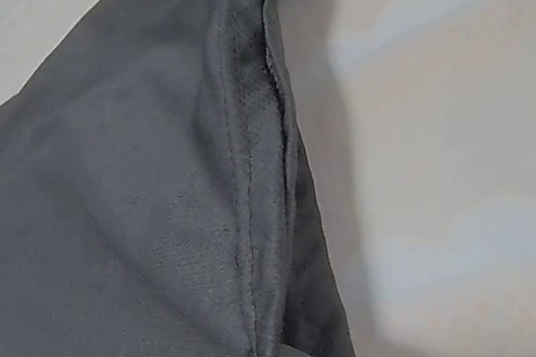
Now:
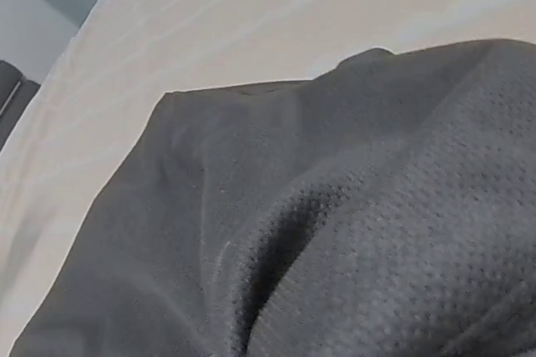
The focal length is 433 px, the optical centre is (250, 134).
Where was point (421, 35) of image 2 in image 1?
hidden
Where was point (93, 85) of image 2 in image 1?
out of view
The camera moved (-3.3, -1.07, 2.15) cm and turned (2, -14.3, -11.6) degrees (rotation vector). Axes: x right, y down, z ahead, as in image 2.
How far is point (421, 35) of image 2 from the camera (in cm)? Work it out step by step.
Match in image 1: hidden, so can't triangulate
Depth by eye ≈ 18.7 cm
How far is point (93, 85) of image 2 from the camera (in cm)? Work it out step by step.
Match in image 1: out of view, so can't triangulate
Depth by eye ≈ 57.6 cm
